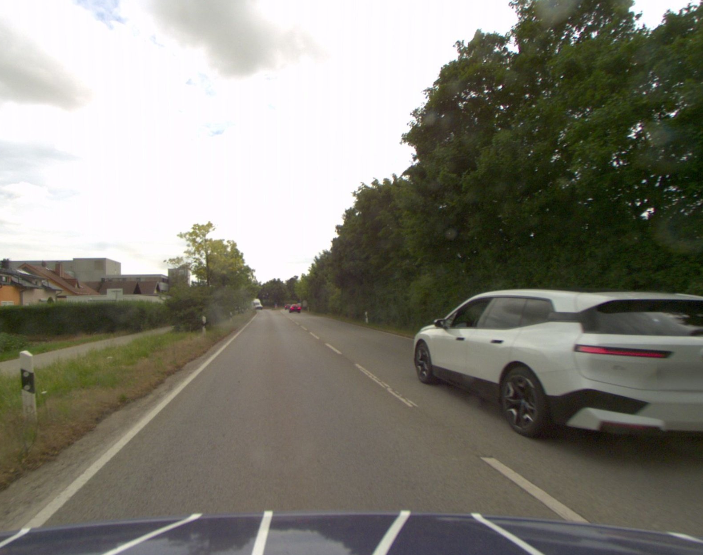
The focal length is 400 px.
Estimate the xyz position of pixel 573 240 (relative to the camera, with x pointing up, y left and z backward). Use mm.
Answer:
(800, -5026, -10974)

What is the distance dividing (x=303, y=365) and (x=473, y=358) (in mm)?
5657

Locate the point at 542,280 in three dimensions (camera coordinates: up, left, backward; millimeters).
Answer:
(-136, -4942, -12340)

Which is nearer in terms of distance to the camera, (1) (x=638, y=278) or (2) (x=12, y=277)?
(1) (x=638, y=278)

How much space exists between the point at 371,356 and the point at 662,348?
927 centimetres

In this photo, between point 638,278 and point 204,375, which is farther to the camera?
point 638,278

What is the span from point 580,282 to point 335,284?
1376 inches

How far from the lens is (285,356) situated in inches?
480

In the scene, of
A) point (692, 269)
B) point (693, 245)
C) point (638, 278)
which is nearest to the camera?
point (692, 269)

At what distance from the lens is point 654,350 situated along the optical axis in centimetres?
363

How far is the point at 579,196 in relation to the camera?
33.3ft

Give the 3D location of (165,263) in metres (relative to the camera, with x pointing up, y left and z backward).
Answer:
(0.98, 12.19, -24.60)

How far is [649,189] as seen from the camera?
31.5 ft

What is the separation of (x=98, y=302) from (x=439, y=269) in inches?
789

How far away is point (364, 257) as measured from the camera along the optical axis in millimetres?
26535

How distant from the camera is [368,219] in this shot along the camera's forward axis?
26.6m

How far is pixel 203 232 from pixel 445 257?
16.6 m

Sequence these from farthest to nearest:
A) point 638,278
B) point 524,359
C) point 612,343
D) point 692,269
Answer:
point 638,278, point 692,269, point 524,359, point 612,343

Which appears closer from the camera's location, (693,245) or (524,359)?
(524,359)

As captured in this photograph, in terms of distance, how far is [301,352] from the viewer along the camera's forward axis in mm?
13251

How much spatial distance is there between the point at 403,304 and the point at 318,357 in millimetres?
11991

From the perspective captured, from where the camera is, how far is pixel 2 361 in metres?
11.4

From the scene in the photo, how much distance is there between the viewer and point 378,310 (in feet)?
98.0
